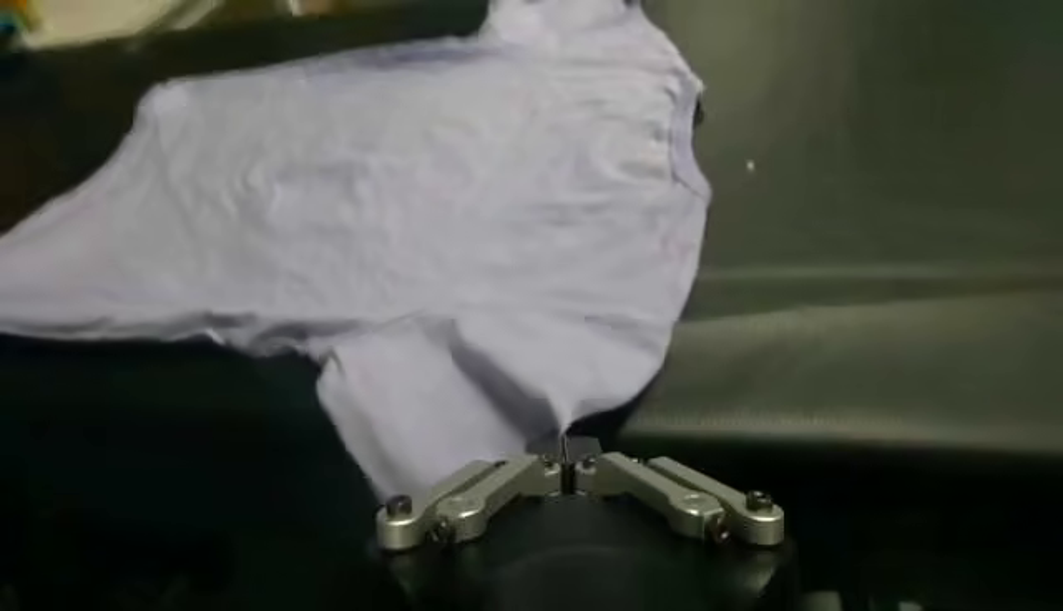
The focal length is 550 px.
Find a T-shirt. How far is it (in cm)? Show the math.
Position in the image: (434, 216)
Edges: (83, 340), (706, 184)
Span in the image = sqrt((706 - 83)^2 + (340 - 184)^2) = 642 px
Physical span: about 44.4 cm
Depth = focal length * physical span / span in the image = 550 * 44.4 / 642 = 38.0 cm
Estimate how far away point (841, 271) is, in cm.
31.5
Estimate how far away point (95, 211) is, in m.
0.479
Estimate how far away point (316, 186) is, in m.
0.440
